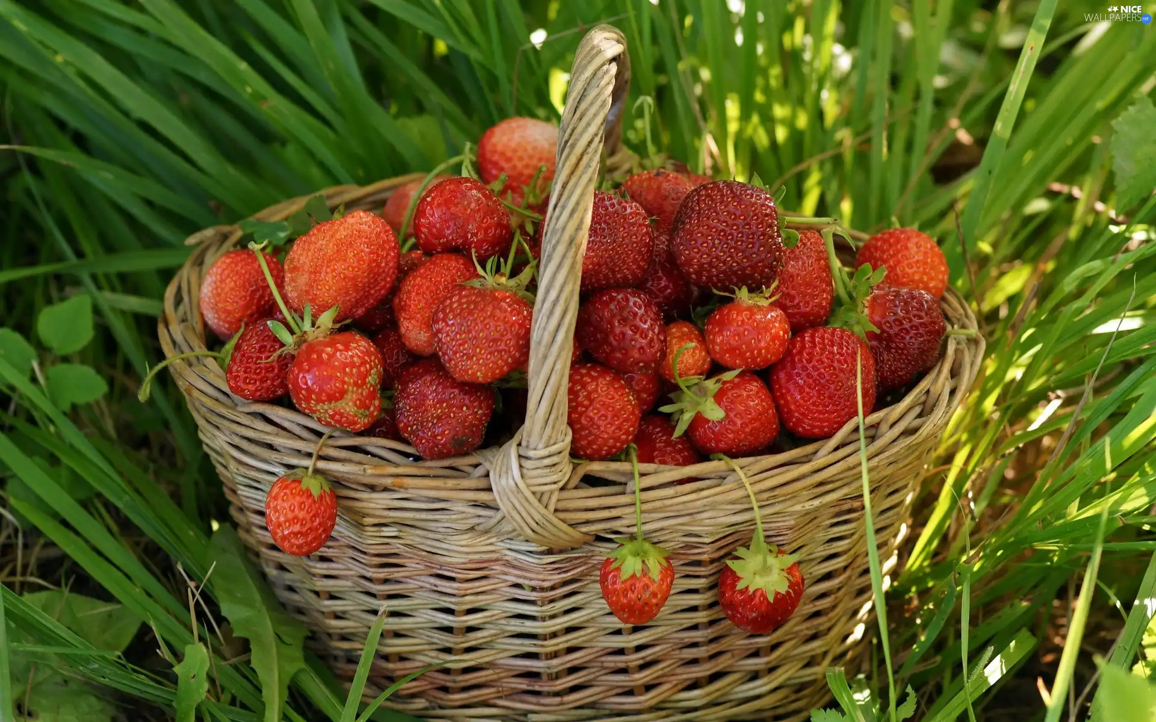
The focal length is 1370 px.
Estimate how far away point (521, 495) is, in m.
0.352
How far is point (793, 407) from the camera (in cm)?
39.2
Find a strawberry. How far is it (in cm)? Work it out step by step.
Position in the image: (760, 580)
Opposite edges: (737, 464), (764, 633)
Span in the image = √((764 − 737)² + (633 − 464)²) = 171 px
Actual span ≈ 4.6 cm
Depth = focal length × actual span ÷ span in the image = 1370 × 4.6 ÷ 171 = 36.9 cm
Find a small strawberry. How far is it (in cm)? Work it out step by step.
Position in the image: (637, 571)
Opposite edges: (633, 450), (635, 621)
Span in the image = √((635 − 633)² + (621 − 450)²) = 171 px
Actual span ≈ 4.5 cm
Depth = focal length × actual span ÷ span in the image = 1370 × 4.5 ÷ 171 = 36.1 cm
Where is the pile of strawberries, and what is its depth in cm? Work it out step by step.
Position in the image: (634, 337)
Opposite edges: (206, 320), (940, 349)
Span in the image = √((940 − 206)² + (349 − 320)²) = 735 px
Actual span ≈ 21.1 cm
Depth = focal length × actual span ÷ span in the image = 1370 × 21.1 ÷ 735 = 39.3 cm
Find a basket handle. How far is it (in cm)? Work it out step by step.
Position in the image: (559, 293)
Opposite edges: (526, 538), (605, 26)
Span in the image = √((605 − 526)² + (538 − 26)²) = 518 px
Actual span ≈ 13.0 cm
Depth = focal length × actual span ÷ span in the image = 1370 × 13.0 ÷ 518 = 34.4 cm
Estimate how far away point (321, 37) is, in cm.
49.1
